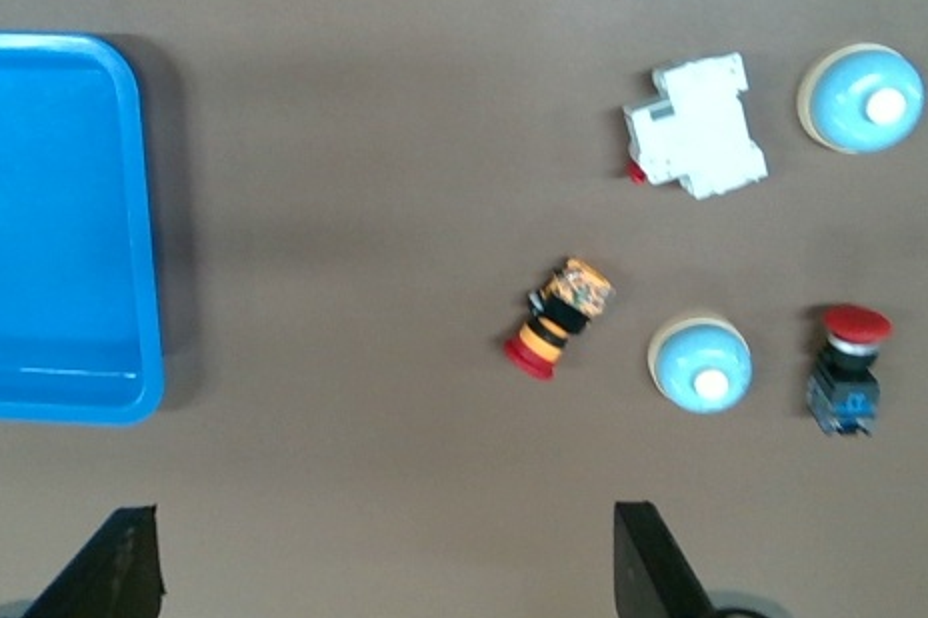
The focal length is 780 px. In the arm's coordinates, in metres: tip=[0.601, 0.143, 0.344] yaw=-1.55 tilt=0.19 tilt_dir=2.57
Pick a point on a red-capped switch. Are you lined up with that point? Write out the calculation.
Red-capped switch: at (845, 365)
Spot straight below the gripper: (470, 185)
Gap right in the image ≈ 0.236 m
Gap up in the image ≈ -0.107 m
Image right, in the arm's axes = (cos(yaw), sin(yaw)) = (cos(-1.55), sin(-1.55)) = (0.021, -1.000)
Image up, in the arm's axes = (-sin(yaw), cos(yaw)) = (1.000, 0.021)
Move = gap right × image right + gap up × image up = 0.236 × (0.021, -1.000) + (-0.107) × (1.000, 0.021) = (-0.102, -0.238) m
Target = tip + move = (0.601, 0.143) + (-0.102, -0.238) = (0.499, -0.095) m
Distance to move = √((-0.102)² + (-0.238)²) = 0.259 m
Lined up (within 0.02 m)? 0.259 ≥ 0.02, so no
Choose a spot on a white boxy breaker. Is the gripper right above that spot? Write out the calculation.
White boxy breaker: at (701, 127)
Spot straight below the gripper: (470, 185)
Gap right in the image ≈ 0.134 m
Gap up in the image ≈ 0.042 m
Image right, in the arm's axes = (cos(yaw), sin(yaw)) = (cos(-1.55), sin(-1.55)) = (0.021, -1.000)
Image up, in the arm's axes = (-sin(yaw), cos(yaw)) = (1.000, 0.021)
Move = gap right × image right + gap up × image up = 0.134 × (0.021, -1.000) + 0.042 × (1.000, 0.021) = (0.045, -0.133) m
Target = tip + move = (0.601, 0.143) + (0.045, -0.133) = (0.646, 0.010) m
Distance to move = √(0.045² + (-0.133)²) = 0.140 m
Lined up (within 0.02 m)? 0.140 ≥ 0.02, so no
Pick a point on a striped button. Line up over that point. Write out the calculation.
Striped button: at (559, 313)
Spot straight below the gripper: (470, 185)
Gap right in the image ≈ 0.057 m
Gap up in the image ≈ -0.076 m
Image right, in the arm's axes = (cos(yaw), sin(yaw)) = (cos(-1.55), sin(-1.55)) = (0.021, -1.000)
Image up, in the arm's axes = (-sin(yaw), cos(yaw)) = (1.000, 0.021)
Move = gap right × image right + gap up × image up = 0.057 × (0.021, -1.000) + (-0.076) × (1.000, 0.021) = (-0.075, -0.059) m
Target = tip + move = (0.601, 0.143) + (-0.075, -0.059) = (0.526, 0.084) m
Distance to move = √((-0.075)² + (-0.059)²) = 0.095 m
Lined up already (within 0.02 m)? 0.095 ≥ 0.02, so no
